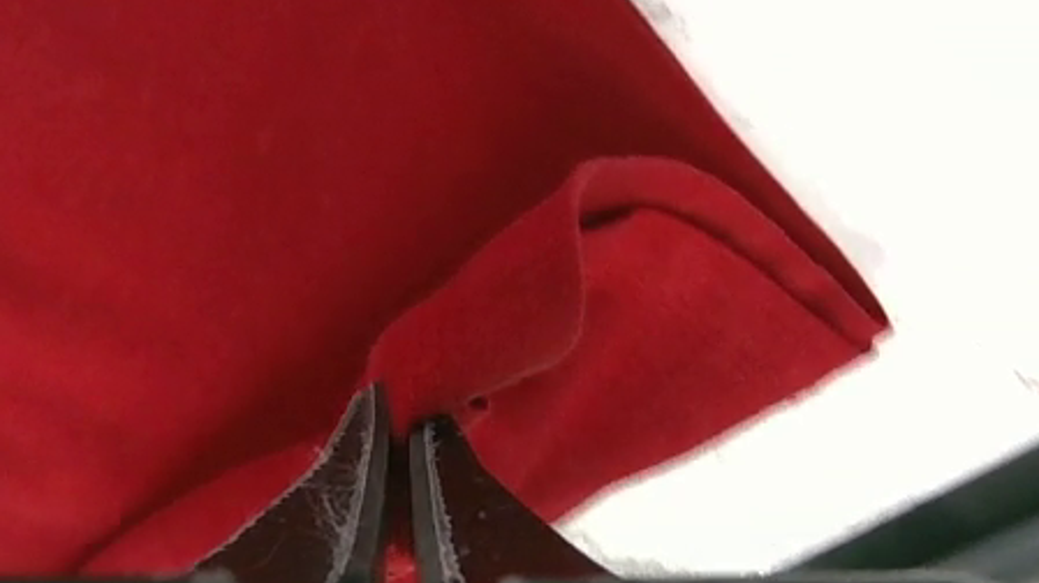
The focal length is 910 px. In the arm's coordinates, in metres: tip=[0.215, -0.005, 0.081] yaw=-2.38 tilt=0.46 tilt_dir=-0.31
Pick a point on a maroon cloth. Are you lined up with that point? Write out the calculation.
Maroon cloth: at (156, 89)
Spot straight below the gripper: (471, 246)
Offset right in the picture ≈ -0.074 m
Offset up in the picture ≈ 0.034 m
Picture right, in the arm's axes = (cos(yaw), sin(yaw)) = (cos(-2.38), sin(-2.38)) = (-0.724, -0.690)
Picture up, in the arm's axes = (-sin(yaw), cos(yaw)) = (0.690, -0.724)
Move = offset right · picture right + offset up · picture up = -0.074 · (-0.724, -0.690) + 0.034 · (0.690, -0.724) = (0.077, 0.026) m
New position = tip + move = (0.215, -0.005) + (0.077, 0.026) = (0.292, 0.021) m
Length of the move = √(0.077² + 0.026²) = 0.081 m
Lined up (within 0.02 m)? 0.081 ≥ 0.02, so no
